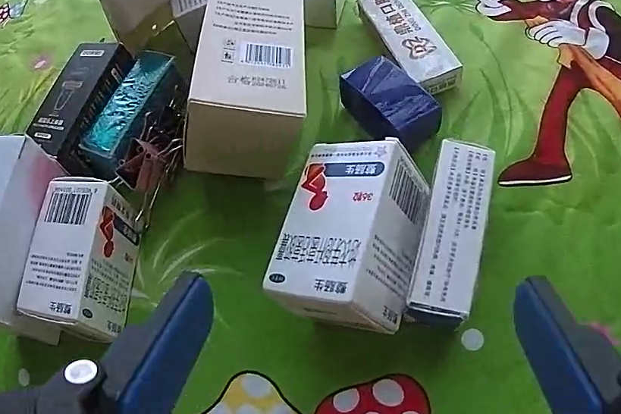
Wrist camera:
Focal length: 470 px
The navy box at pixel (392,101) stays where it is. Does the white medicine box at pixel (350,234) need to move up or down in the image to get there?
Up.

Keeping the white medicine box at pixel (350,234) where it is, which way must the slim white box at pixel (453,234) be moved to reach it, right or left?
Left.

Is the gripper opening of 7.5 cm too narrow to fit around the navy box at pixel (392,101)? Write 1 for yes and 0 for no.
0

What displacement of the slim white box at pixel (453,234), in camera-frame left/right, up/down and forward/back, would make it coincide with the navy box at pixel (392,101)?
Left: 2 cm, up: 6 cm, forward: 5 cm.

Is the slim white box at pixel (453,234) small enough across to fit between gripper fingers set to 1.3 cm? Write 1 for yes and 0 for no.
0

